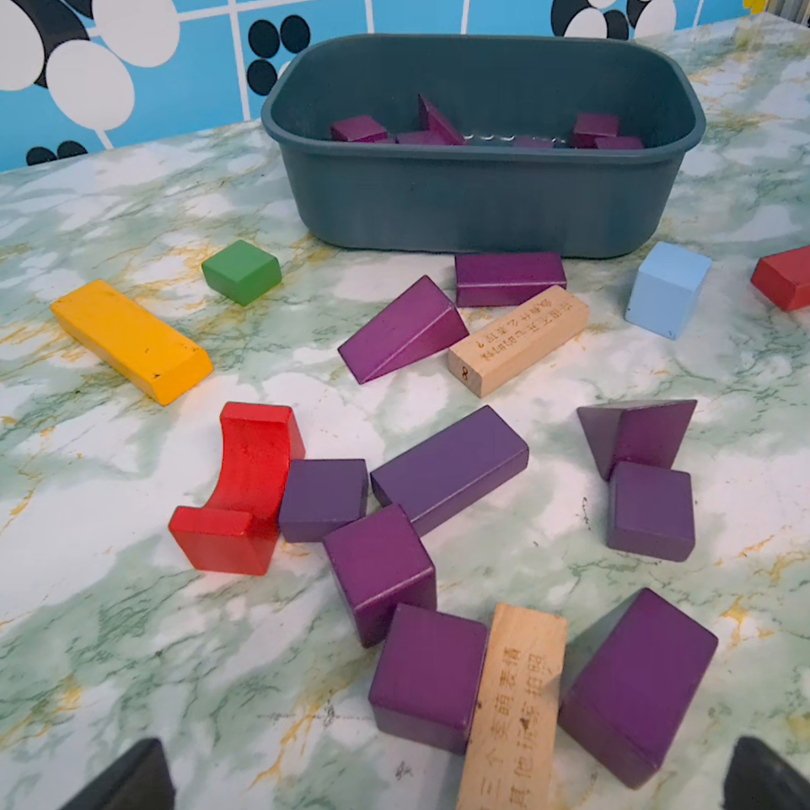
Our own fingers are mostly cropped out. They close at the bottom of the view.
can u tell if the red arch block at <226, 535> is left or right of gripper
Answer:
Hmm, left.
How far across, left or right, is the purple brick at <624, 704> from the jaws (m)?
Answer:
0.056 meters to the right or so.
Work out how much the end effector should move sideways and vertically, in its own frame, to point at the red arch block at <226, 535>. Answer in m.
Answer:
The gripper should go 0.072 meters to the left and 0.026 meters down.
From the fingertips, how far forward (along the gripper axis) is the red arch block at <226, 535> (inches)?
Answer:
Still 3.9 inches.
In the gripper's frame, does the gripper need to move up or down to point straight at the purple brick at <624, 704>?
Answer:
To aim directly at the purple brick at <624, 704>, the end effector must shift, in its own frame, down.
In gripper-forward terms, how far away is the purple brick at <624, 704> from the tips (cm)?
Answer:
Still 5.5 centimeters.
